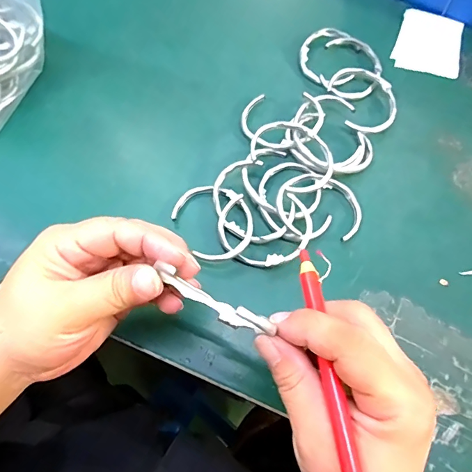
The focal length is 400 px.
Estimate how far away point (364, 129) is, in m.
0.34
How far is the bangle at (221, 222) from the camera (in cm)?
30.3
